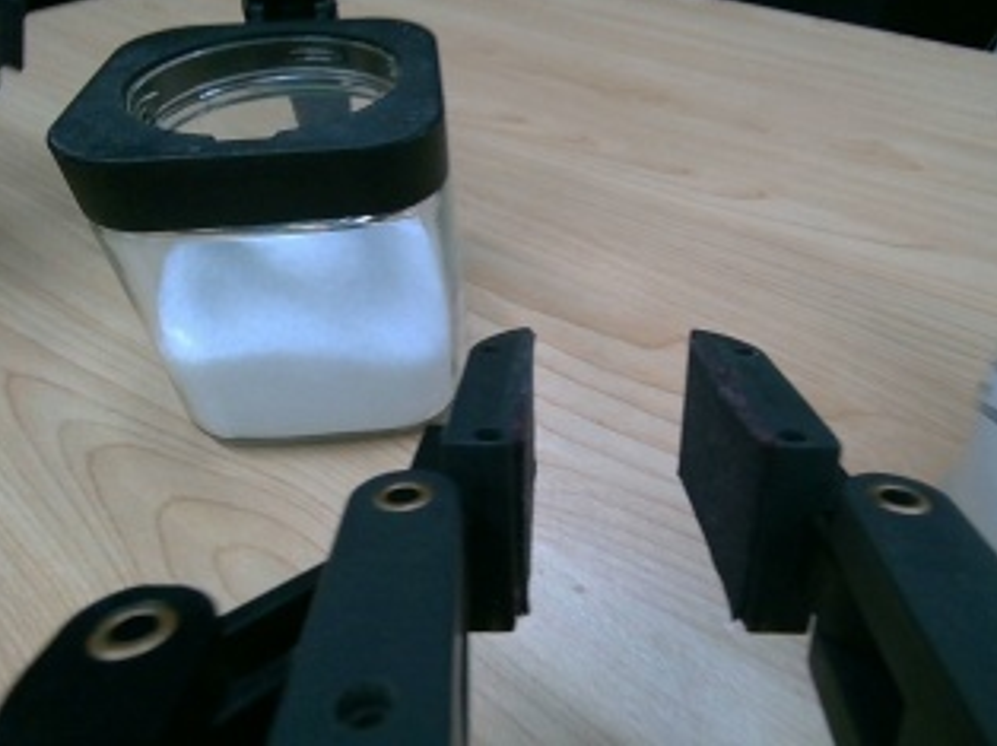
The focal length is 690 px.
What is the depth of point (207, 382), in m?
0.157
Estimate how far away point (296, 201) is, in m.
0.128
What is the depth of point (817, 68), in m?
0.373
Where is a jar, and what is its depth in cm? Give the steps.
Location: (249, 141)
Endpoints: (103, 246), (448, 213)
Span in pixels = √((448 − 103)² + (246 − 213)²) = 347 px
Real span ≈ 6.7 cm
Distance from the camera = focal length × real span / span in pixels = 690 × 6.7 / 347 = 13.3 cm
